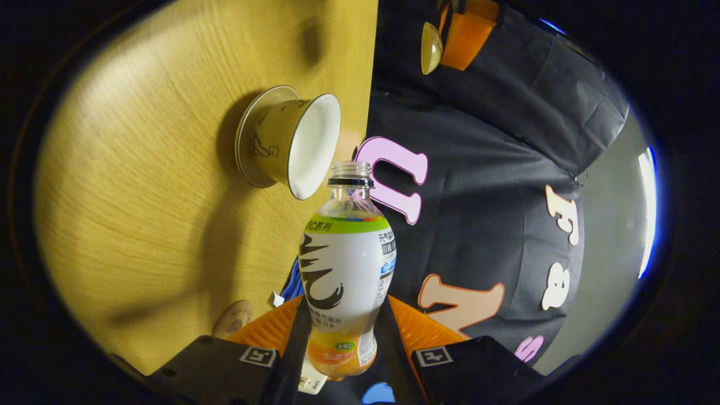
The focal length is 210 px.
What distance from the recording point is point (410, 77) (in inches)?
27.96

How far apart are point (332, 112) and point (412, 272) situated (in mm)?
592

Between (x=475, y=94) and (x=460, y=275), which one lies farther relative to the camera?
(x=475, y=94)

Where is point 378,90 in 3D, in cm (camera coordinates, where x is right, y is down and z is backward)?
(9.2, -58.3, -82.6)

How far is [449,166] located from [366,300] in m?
0.812

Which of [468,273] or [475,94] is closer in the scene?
[468,273]

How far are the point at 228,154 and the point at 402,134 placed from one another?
0.792m

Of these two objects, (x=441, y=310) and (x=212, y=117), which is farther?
(x=441, y=310)

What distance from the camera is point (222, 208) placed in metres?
0.143

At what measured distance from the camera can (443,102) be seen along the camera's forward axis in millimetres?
776

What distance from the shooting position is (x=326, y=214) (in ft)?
0.388

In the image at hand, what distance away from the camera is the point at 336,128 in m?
0.189

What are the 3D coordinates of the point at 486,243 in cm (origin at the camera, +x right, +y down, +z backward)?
(45.8, 16.4, -63.3)

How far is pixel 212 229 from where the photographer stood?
0.446 ft

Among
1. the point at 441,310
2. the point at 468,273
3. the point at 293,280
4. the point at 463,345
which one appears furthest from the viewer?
the point at 468,273

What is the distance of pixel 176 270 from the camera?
0.097 metres

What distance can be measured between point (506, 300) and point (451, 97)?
3.076ft

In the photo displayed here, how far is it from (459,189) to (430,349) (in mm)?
791

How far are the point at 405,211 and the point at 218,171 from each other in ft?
2.123

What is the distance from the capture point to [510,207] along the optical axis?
70.3 centimetres

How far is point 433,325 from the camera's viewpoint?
0.090 metres

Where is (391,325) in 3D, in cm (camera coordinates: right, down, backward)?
(1.9, 7.6, -9.4)

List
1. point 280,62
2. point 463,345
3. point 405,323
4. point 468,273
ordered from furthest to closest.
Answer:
point 468,273
point 280,62
point 405,323
point 463,345
